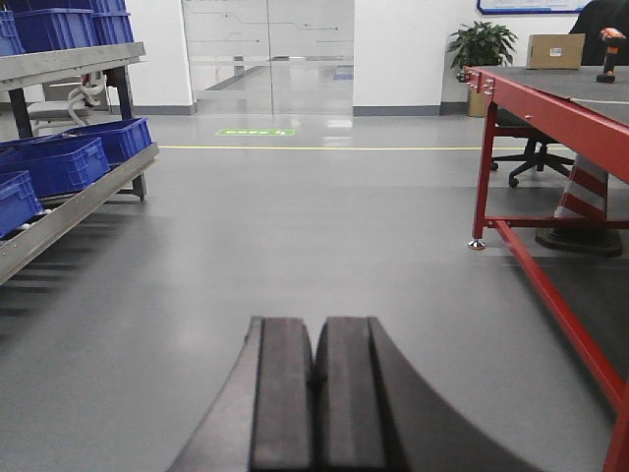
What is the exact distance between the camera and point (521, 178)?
3229 mm

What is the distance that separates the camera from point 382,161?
367.3 centimetres

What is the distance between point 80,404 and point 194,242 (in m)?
1.08

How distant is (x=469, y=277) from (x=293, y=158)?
2.09 metres

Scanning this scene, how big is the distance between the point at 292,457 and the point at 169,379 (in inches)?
60.65

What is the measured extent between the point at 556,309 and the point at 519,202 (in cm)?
141.5

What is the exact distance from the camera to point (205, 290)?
1967 millimetres

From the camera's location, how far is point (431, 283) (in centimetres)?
198.7

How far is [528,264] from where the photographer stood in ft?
6.00

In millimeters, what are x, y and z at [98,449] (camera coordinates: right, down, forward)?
(-551, 581, 1253)

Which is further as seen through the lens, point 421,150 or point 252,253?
point 421,150

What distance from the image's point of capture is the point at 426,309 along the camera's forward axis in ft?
5.96

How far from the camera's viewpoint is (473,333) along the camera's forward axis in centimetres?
167.7

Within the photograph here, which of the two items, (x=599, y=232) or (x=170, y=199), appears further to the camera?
(x=170, y=199)

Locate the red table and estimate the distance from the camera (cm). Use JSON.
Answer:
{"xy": [537, 102], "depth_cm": 160.4}

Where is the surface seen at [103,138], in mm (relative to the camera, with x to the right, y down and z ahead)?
(-1044, -414, 2423)

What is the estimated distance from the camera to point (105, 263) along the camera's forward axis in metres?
2.21

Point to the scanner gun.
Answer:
(611, 57)

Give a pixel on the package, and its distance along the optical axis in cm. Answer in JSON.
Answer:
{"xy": [555, 50], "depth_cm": 228.3}

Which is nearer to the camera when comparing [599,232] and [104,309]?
[104,309]
